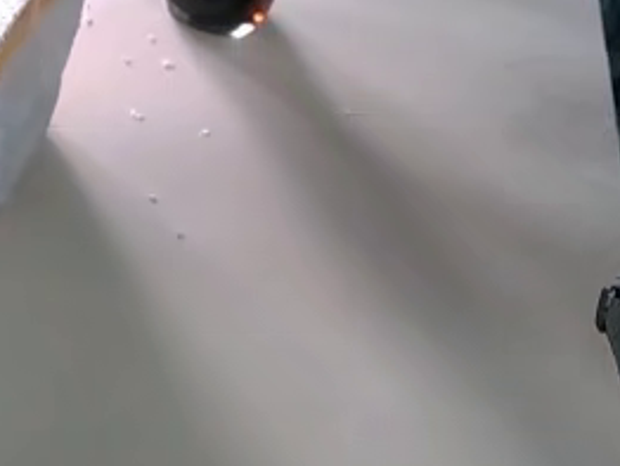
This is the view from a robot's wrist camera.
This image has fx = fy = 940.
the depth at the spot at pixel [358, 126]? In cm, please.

42.9 cm

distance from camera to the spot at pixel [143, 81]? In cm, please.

40.6 cm

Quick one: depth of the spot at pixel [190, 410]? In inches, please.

11.5 in

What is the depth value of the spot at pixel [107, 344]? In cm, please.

29.9 cm

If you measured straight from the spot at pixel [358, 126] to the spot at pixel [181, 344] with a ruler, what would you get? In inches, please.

6.3 in

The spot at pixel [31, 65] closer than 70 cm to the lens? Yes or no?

yes

